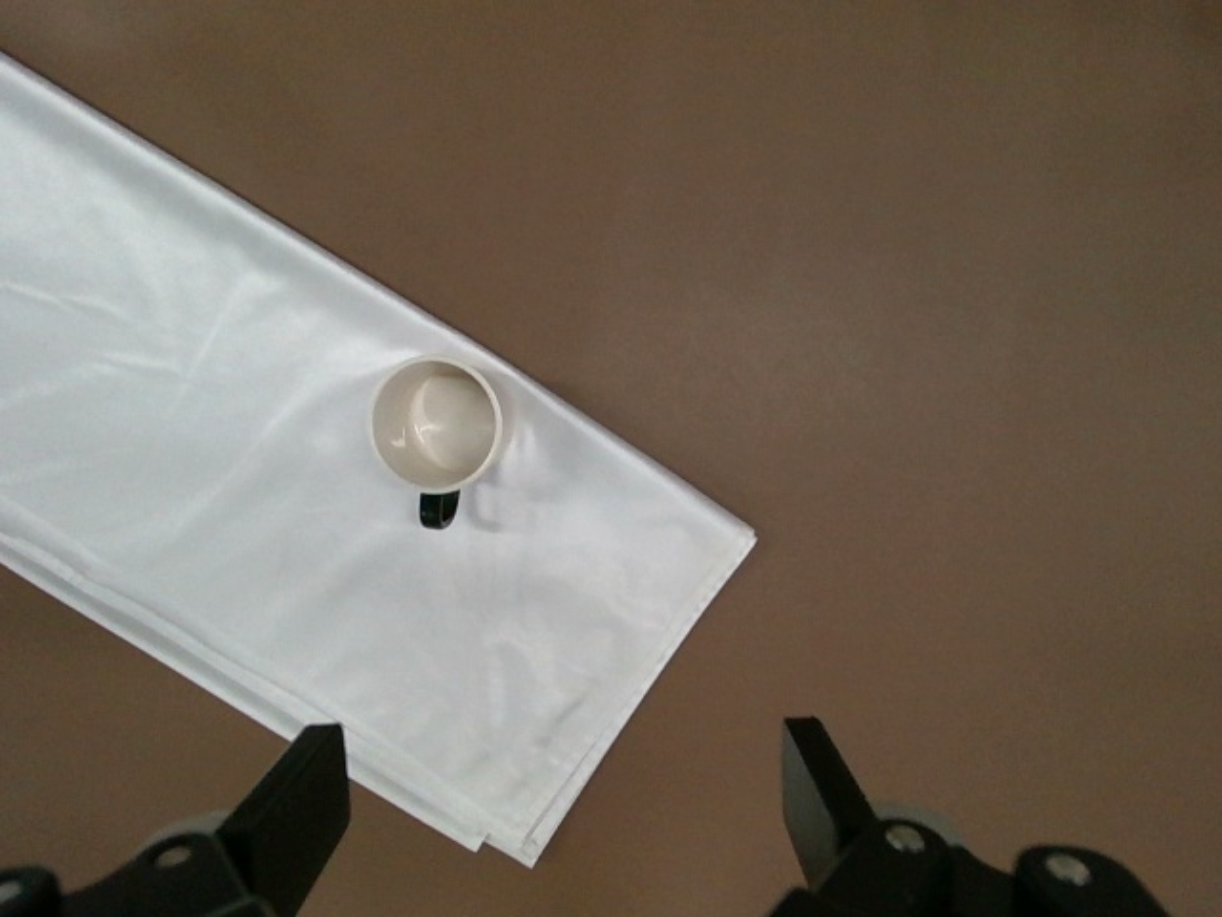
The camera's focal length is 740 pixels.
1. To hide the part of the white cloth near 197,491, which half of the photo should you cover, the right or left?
left
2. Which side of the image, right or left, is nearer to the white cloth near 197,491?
left
